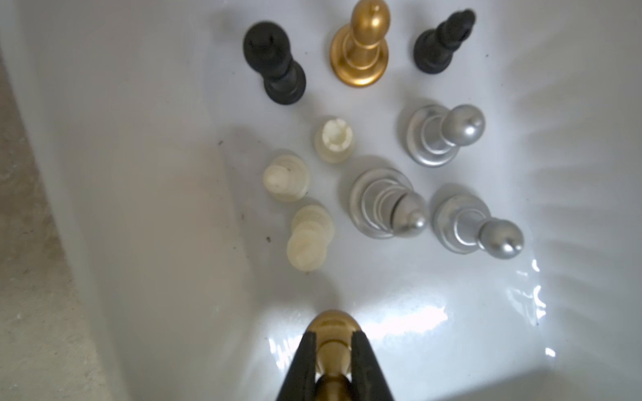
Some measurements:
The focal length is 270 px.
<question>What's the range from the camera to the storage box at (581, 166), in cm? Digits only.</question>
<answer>9.6</answer>
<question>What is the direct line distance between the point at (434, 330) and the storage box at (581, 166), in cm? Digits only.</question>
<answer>9.0</answer>
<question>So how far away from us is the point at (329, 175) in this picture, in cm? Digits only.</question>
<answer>12.5</answer>
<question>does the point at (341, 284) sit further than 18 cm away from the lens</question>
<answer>No</answer>
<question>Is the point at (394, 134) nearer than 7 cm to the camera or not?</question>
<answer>No</answer>
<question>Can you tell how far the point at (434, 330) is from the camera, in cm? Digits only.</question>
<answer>13.1</answer>
